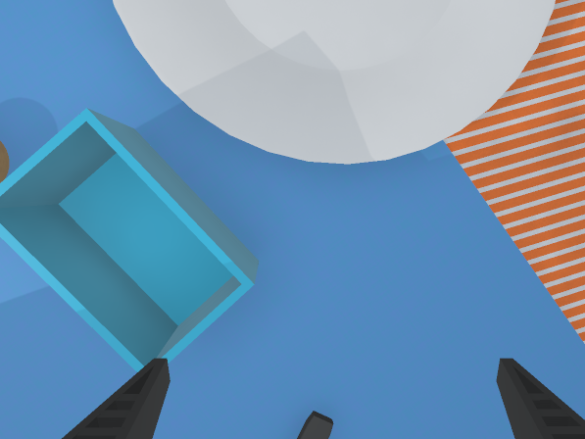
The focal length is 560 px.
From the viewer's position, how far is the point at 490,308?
1.031 ft

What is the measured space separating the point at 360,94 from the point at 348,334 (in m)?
0.131

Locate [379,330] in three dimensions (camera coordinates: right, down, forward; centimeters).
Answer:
(4.9, 6.2, 31.3)

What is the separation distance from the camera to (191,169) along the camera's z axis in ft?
0.999

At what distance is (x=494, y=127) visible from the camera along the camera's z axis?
31.0 cm

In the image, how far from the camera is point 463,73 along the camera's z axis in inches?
11.56

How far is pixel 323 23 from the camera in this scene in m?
0.299

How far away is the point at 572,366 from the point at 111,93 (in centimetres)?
30.0

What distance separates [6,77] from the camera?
0.981 feet

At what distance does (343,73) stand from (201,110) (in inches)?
3.06

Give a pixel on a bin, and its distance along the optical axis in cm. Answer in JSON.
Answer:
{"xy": [121, 238], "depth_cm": 30.2}

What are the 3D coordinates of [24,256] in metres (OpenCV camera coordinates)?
(-0.103, 0.014, 0.228)

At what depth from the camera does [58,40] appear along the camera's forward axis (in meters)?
0.299

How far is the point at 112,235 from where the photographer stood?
0.302 m

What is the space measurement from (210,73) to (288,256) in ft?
0.340
